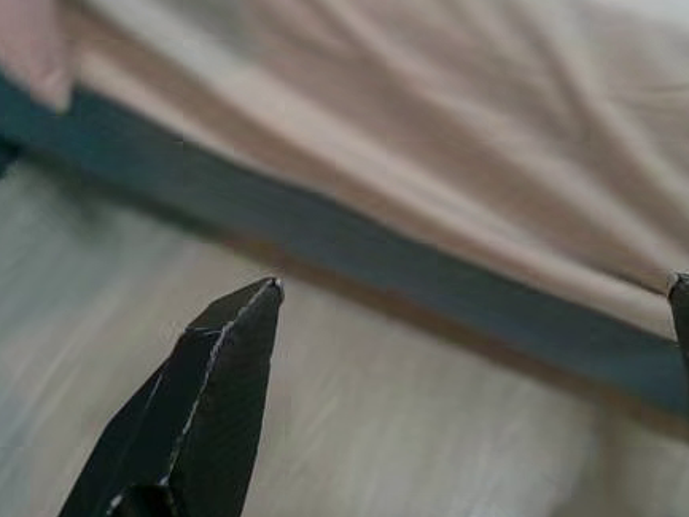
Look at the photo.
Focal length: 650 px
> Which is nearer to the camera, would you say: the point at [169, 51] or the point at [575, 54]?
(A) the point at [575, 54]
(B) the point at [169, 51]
(A)
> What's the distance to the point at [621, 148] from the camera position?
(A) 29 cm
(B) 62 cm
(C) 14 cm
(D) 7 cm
(A)
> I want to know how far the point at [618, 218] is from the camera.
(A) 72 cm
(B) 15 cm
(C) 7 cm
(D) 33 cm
(D)
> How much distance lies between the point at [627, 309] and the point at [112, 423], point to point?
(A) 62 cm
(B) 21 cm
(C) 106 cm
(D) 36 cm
(D)
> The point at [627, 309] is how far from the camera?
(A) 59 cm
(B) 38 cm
(B)
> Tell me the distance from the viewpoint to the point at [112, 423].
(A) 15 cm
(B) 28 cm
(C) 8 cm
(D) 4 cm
(C)
